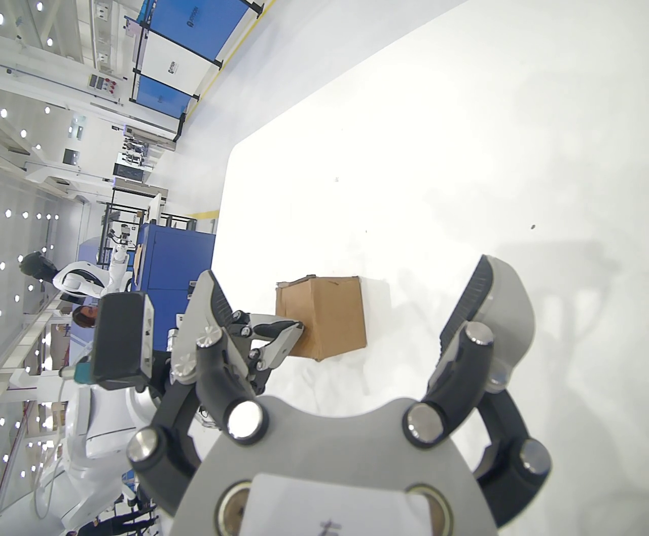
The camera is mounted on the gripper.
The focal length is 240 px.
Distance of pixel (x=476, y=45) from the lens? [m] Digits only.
0.236
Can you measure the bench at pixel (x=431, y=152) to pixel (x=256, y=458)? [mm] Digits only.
292
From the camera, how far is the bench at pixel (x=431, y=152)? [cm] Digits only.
26.2
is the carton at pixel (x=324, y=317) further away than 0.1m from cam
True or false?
true
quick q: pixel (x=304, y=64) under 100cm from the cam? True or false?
false
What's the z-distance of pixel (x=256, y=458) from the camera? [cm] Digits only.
5.2
